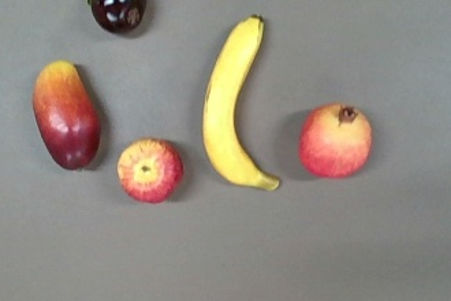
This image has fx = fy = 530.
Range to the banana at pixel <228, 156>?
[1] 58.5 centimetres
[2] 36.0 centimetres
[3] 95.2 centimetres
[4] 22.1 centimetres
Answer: 1
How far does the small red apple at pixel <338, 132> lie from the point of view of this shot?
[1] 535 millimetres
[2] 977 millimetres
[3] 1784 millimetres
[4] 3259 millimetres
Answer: 1
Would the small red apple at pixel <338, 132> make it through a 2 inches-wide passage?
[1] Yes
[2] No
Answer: 2
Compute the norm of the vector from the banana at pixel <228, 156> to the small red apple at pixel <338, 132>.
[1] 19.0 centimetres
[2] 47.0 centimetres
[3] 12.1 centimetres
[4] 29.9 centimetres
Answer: 3
